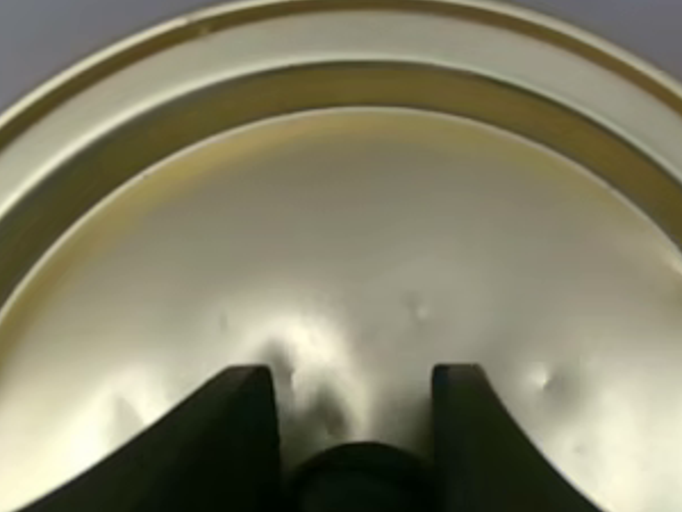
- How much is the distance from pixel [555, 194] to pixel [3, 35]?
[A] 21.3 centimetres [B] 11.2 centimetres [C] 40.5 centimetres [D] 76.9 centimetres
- B
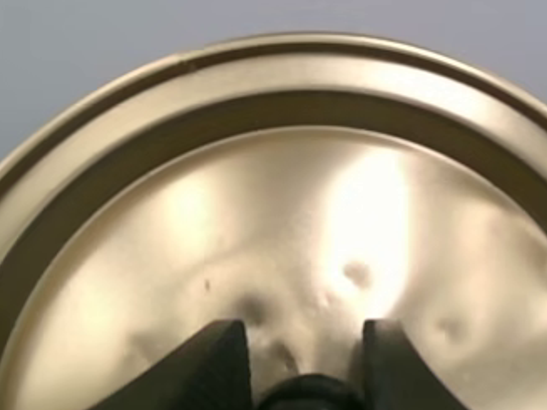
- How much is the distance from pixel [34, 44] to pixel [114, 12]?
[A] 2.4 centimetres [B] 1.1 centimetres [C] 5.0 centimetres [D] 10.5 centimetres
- C
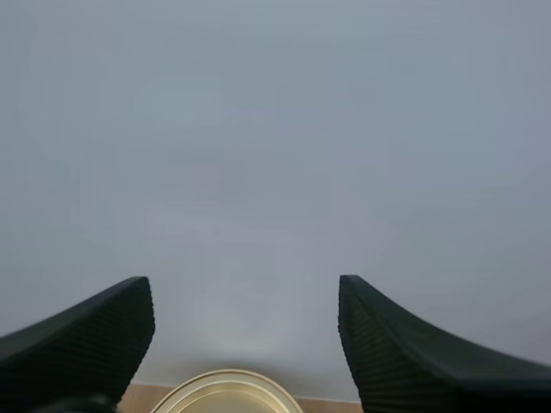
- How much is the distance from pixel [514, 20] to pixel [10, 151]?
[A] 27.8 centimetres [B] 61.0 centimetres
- A
